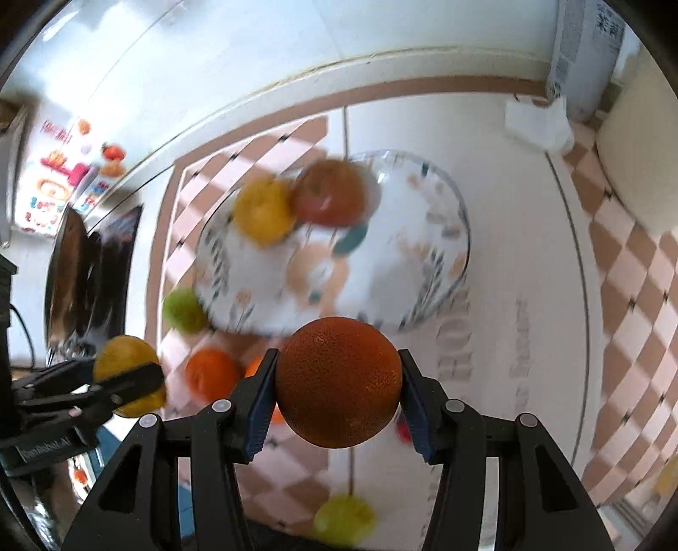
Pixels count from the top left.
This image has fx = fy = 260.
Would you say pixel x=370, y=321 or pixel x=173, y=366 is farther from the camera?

pixel x=173, y=366

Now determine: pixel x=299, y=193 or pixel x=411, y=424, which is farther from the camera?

pixel x=299, y=193

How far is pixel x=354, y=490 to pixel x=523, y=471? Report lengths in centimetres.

21.5

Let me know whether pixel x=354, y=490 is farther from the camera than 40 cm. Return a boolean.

false

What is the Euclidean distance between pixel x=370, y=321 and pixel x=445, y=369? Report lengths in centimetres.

7.6

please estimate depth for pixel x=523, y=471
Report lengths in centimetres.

4.2

